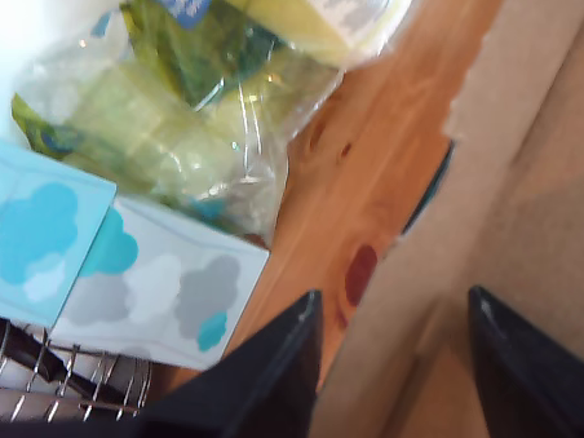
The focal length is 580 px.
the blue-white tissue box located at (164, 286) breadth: 12 centimeters
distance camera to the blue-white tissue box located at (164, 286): 40 centimeters
